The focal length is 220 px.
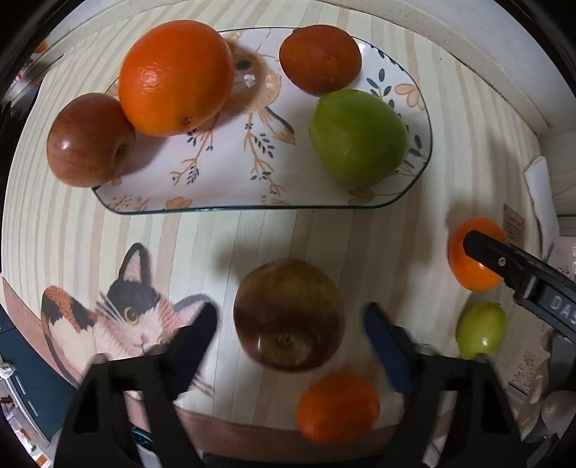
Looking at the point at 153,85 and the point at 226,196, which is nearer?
the point at 153,85

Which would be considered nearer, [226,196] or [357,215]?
[226,196]

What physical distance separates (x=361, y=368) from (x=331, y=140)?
172mm

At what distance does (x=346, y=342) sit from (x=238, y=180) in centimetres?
14.2

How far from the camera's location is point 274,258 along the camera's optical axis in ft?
0.496

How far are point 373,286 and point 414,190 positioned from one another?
0.279ft

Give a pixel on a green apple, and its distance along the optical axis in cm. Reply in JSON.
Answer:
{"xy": [358, 137], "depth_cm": 9.6}

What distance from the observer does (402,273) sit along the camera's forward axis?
0.516 ft

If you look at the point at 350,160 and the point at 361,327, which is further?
the point at 361,327

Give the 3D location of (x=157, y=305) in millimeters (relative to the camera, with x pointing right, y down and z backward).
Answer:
(-104, 48, -147)

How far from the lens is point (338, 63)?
99mm

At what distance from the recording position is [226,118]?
0.138 meters

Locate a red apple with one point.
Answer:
(88, 140)

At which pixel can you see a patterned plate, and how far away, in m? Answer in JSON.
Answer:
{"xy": [230, 169], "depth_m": 0.139}

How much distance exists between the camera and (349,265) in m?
0.154

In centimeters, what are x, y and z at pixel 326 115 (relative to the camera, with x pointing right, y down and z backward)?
(1.9, -6.6, -9.8)

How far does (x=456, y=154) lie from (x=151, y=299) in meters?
0.304

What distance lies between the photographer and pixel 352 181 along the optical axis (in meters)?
0.114

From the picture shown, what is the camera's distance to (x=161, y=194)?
0.419 feet

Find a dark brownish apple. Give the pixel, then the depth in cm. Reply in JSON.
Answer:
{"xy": [288, 313], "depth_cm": 9.6}

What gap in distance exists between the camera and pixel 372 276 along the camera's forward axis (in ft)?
0.511
